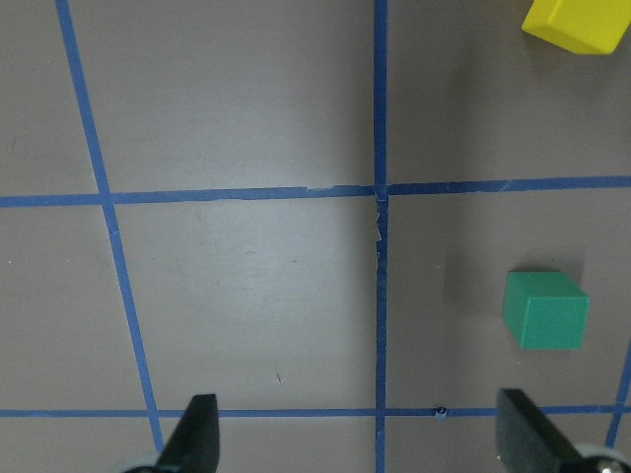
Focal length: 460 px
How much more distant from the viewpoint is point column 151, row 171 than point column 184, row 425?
about 10.5 inches
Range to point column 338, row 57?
about 13.9 inches
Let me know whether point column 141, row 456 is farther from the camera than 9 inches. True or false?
true
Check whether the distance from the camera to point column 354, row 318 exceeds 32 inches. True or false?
false
